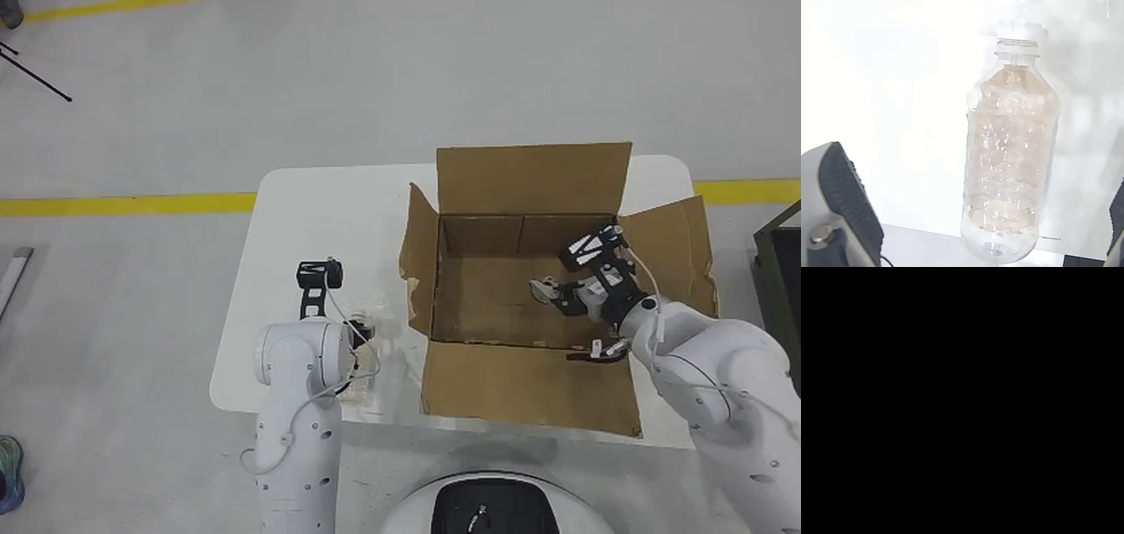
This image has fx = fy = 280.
Input: In this image, is the spot at (905, 60) over 60 cm away from the camera? Reply YES or NO.
Output: NO.
Input: whats closer to the camera the spot at (921, 119) or the spot at (827, 151)
Output: The spot at (827, 151).
Input: Could you work out the distance between the spot at (863, 65) and the spot at (905, 60), in cm?
Output: 4.0 cm.
Input: What's the distance between the spot at (921, 119) and the spot at (808, 35), in cm?
Output: 12.5 cm.
Input: What's the distance to the spot at (878, 50) from the camera position, in cm?
Output: 25.0 cm.
